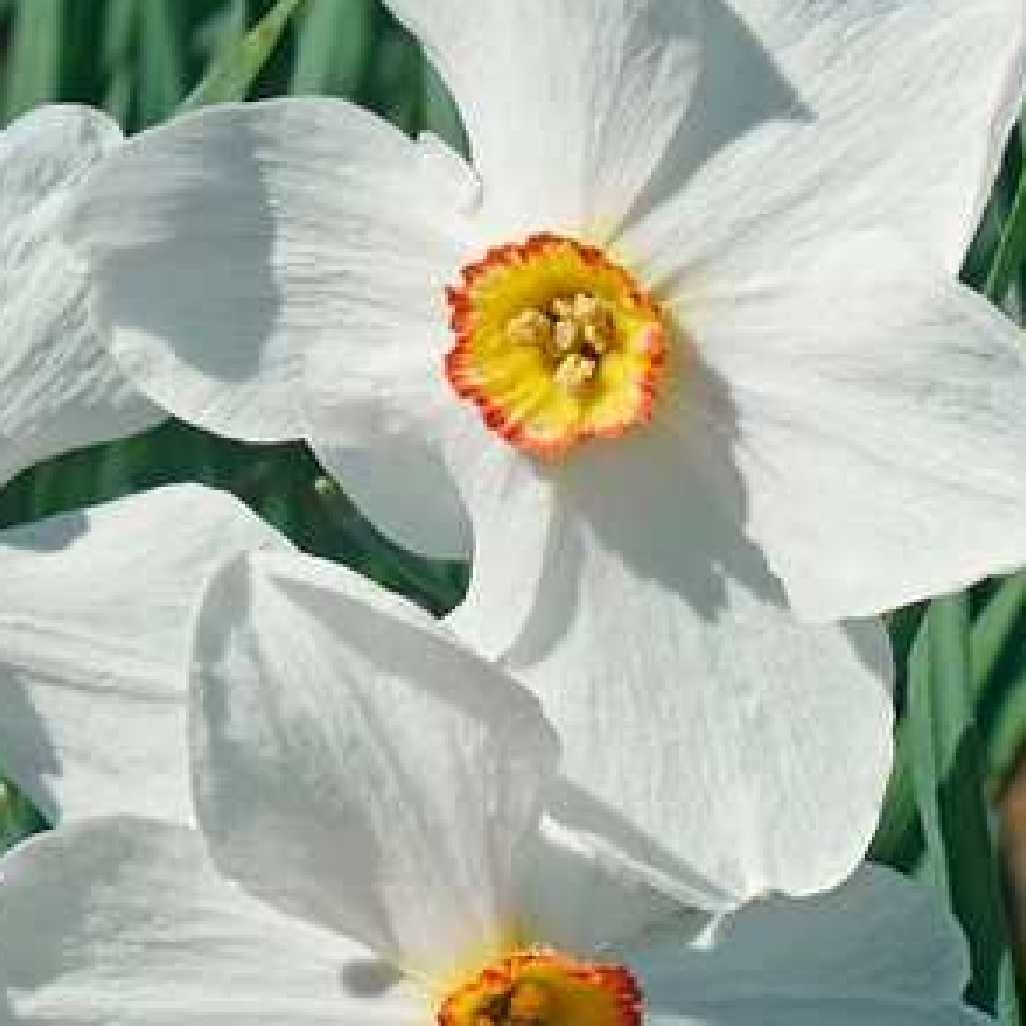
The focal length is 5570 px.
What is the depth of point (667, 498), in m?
0.317
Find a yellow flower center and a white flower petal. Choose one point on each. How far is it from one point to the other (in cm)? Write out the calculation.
Yellow flower center: pixel (555, 344), depth ≈ 31.9 cm
White flower petal: pixel (145, 1006), depth ≈ 31.5 cm
Difference in the image plane ≈ 4.4 cm
Depth difference = 31.9 - 31.5 = 0.4 cm
Distance = sqrt(difference in the image plane^2 + depth difference^2) = sqrt(4.4^2 + 0.4^2) = 4.4 cm
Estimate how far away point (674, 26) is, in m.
0.315
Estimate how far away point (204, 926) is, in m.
0.316
